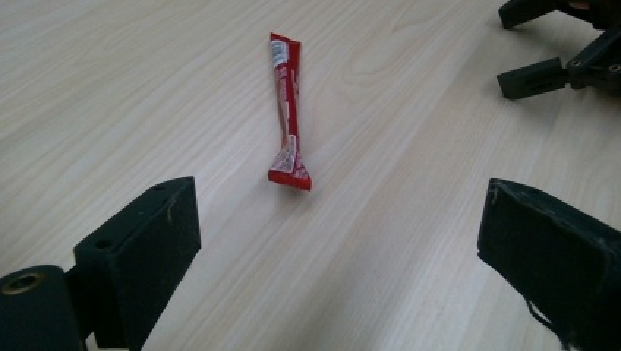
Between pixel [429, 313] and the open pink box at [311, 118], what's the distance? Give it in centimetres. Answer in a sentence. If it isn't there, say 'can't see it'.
can't see it
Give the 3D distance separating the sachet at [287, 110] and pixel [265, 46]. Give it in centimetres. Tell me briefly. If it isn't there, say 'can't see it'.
Roughly 10 cm.
